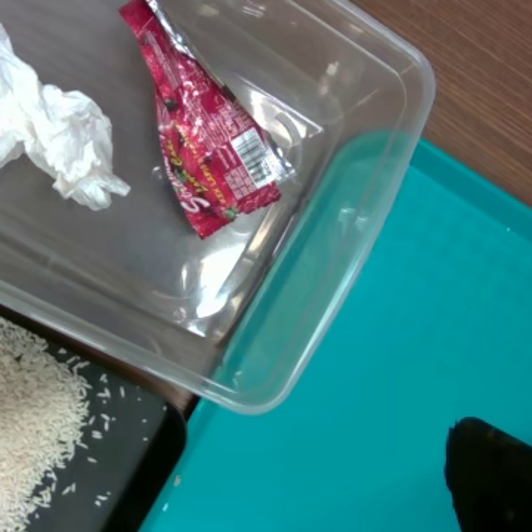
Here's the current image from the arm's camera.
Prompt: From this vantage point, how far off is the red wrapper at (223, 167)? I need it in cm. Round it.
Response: The red wrapper at (223, 167) sits 28cm from the camera.

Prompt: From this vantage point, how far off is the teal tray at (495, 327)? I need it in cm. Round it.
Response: The teal tray at (495, 327) sits 35cm from the camera.

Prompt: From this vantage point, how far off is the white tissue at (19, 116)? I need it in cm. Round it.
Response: The white tissue at (19, 116) sits 24cm from the camera.

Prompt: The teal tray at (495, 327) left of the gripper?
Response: No

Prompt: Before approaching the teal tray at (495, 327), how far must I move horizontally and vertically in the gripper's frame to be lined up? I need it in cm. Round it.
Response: The in-plane displacement from the gripper axis to the teal tray at (495, 327) amounts to 20cm right and 12cm down.

